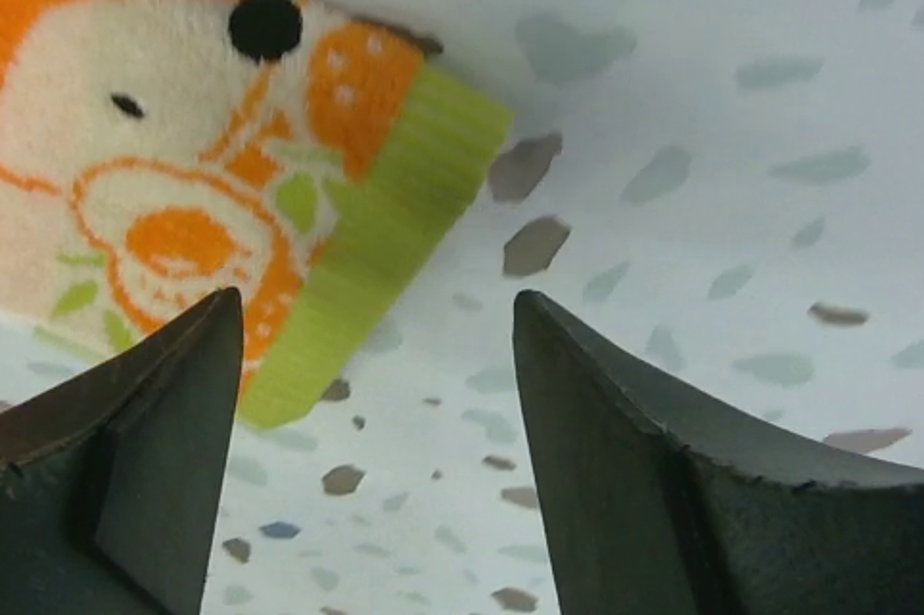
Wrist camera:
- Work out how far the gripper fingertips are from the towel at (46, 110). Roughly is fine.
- 0.08 meters
